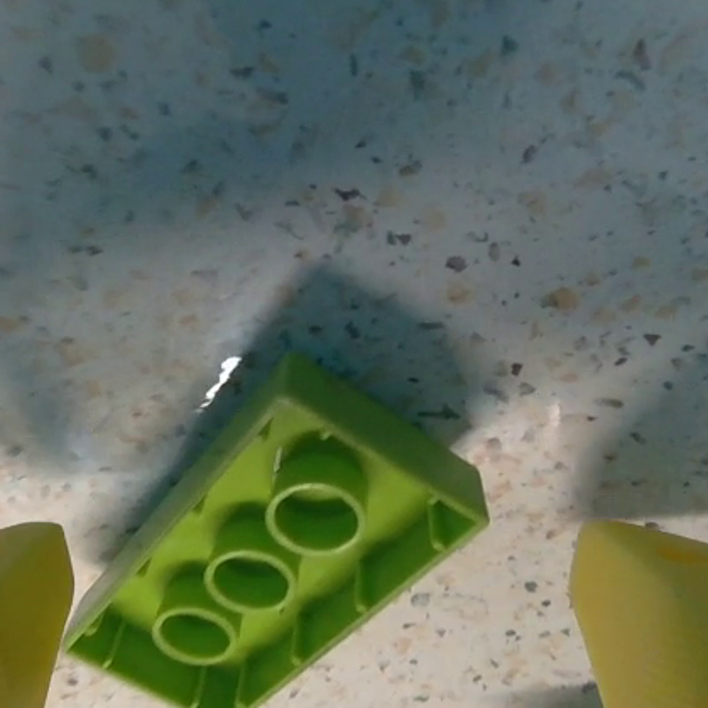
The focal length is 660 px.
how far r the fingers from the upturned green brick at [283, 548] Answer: ~0.5 cm.
